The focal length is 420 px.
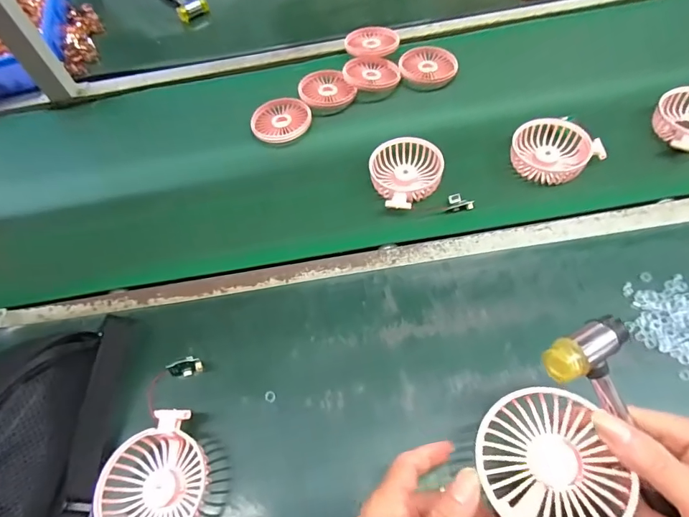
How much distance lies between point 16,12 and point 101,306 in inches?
18.44

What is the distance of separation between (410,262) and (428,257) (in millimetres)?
21

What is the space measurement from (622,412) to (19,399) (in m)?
0.46

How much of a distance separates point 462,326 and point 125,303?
36.7 cm

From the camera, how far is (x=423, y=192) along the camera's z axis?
501mm

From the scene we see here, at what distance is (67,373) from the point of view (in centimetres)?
37.7

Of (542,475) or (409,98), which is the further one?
(409,98)

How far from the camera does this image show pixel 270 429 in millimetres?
384

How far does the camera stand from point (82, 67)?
2.422 feet

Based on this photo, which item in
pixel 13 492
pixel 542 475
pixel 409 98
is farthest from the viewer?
pixel 409 98

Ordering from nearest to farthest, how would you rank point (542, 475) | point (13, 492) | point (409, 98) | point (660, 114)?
1. point (542, 475)
2. point (13, 492)
3. point (660, 114)
4. point (409, 98)

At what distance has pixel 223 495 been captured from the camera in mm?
371

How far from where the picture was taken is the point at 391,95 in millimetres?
634

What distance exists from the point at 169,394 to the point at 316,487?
16.4 centimetres

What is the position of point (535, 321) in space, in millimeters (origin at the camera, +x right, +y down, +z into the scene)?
(185, 61, 407)

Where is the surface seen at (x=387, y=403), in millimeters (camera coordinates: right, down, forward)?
(39, 133, 385)

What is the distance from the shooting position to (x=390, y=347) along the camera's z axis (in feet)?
1.35

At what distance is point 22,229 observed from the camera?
1.832 feet

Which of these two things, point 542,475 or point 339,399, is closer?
point 542,475

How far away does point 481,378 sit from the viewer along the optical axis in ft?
1.26

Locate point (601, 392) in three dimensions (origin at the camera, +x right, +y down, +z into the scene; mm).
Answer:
(164, 85, 267)

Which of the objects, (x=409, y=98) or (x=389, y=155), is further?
(x=409, y=98)

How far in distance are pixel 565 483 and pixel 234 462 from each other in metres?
0.27
